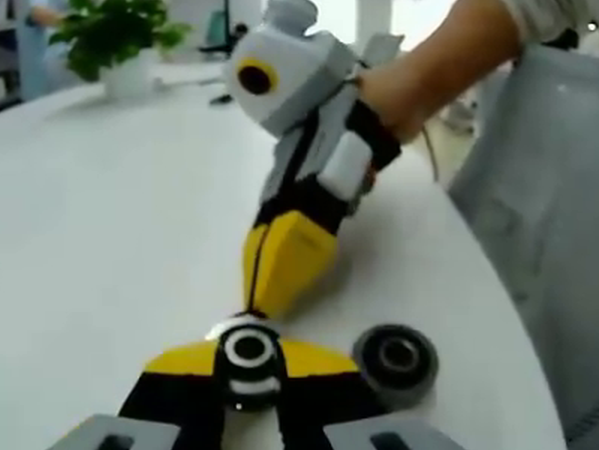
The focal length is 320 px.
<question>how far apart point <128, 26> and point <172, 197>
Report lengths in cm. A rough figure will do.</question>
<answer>About 57 centimeters.</answer>
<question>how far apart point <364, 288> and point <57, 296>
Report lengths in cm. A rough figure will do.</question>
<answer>About 19 centimeters.</answer>
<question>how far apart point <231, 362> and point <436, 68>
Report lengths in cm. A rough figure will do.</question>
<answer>About 25 centimeters.</answer>
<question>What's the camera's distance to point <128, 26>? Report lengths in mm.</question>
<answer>About 538 millimeters.</answer>
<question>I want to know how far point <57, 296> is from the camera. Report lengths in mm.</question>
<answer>About 150 millimeters.</answer>
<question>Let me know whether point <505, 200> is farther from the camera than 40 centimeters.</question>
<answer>No.</answer>
